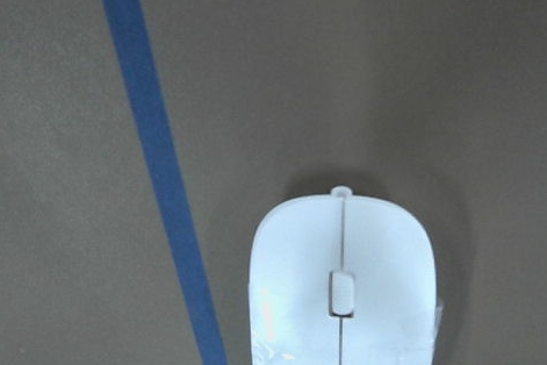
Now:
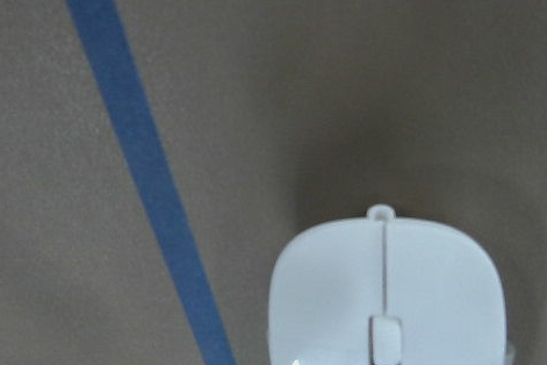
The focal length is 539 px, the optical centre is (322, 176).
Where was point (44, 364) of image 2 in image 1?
[51, 320]
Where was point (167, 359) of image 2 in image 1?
[159, 318]
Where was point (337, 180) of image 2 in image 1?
[309, 166]
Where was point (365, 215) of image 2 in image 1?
[329, 193]
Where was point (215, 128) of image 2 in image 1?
[214, 120]
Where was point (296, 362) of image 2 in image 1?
[270, 309]
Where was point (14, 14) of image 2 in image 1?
[64, 22]
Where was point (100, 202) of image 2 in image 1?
[116, 177]
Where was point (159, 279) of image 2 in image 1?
[158, 245]
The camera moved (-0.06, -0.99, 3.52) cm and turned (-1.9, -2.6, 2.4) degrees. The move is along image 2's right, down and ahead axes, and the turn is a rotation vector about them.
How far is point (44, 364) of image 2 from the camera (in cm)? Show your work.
Same point in image 1: (51, 320)
Lens distortion: small
Without the rotation = (51, 320) rotated by (1.9, 2.6, -2.4) degrees = (89, 309)
Parallax in y = 309 − 364 = -55 px
Pixels from centre = 309 − 176 = 133 px
Depth = (focal length × move down − pixels from centre × move ahead) / parallax = (539 × (-0.99) − 133 × 3.52) / (-55) = (-533.61 − 468.16) / (-55) = -1001.77 / (-55) = 18.2 cm
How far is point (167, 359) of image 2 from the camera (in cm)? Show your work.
Same point in image 1: (159, 318)
Lens distortion: small
Without the rotation = (159, 318) rotated by (1.9, 2.6, -2.4) degrees = (192, 303)
Parallax in y = 303 − 359 = -56 px
Pixels from centre = 303 − 176 = 127 px
Depth = (focal length × move down − pixels from centre × move ahead) / parallax = (539 × (-0.99) − 127 × 3.52) / (-56) = (-533.61 − 447.04) / (-56) = -980.65 / (-56) = 17.5 cm
